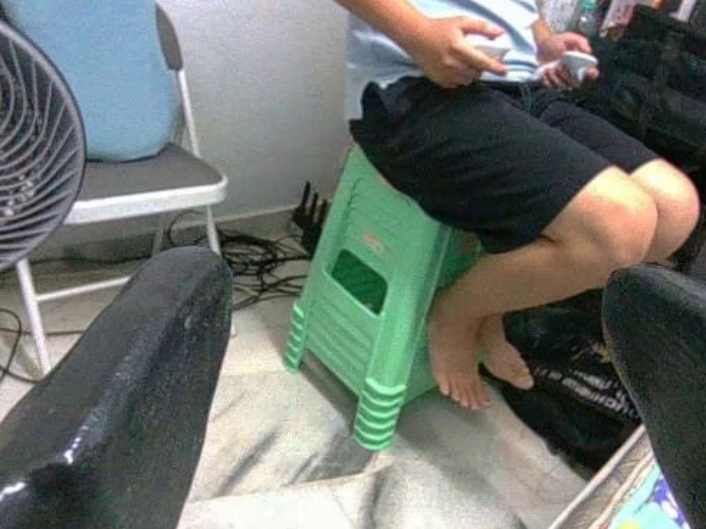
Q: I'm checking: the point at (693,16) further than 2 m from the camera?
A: no
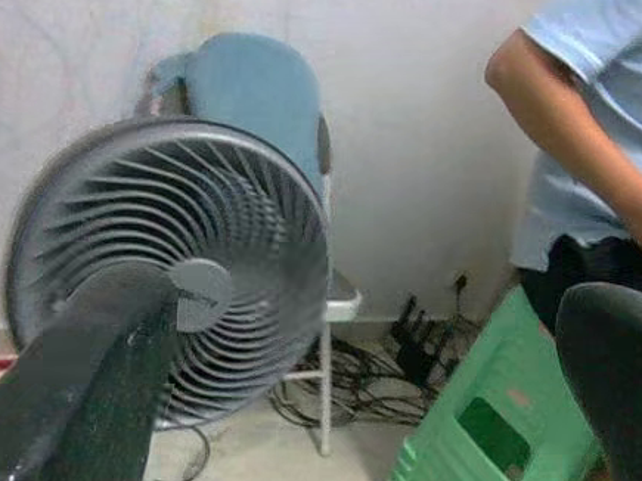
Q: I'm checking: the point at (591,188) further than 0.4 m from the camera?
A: yes
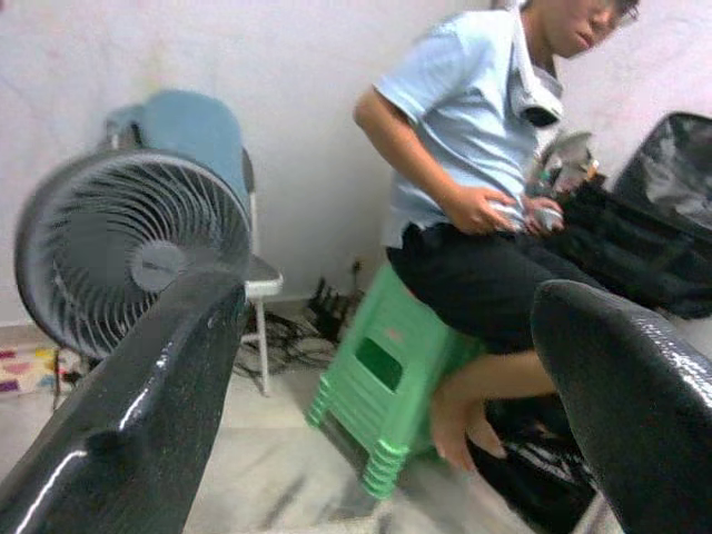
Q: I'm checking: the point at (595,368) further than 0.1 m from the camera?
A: no
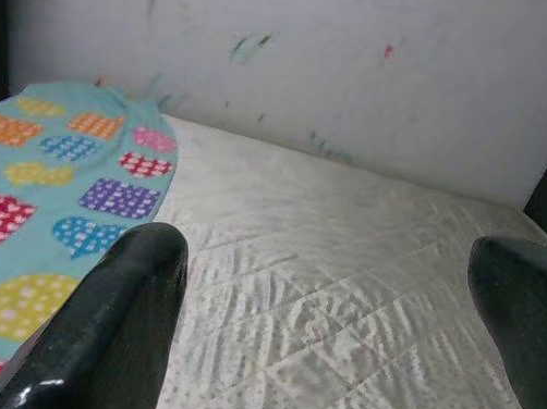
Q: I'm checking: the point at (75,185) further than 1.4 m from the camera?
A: no
